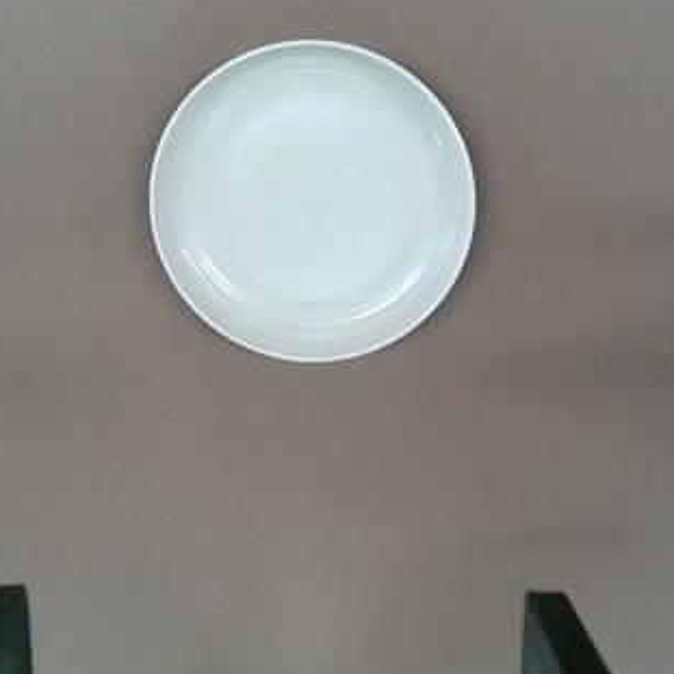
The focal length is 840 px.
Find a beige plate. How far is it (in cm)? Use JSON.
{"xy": [315, 200], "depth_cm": 53.0}
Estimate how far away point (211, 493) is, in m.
0.600
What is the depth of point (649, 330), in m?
0.554
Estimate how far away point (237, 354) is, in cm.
56.7
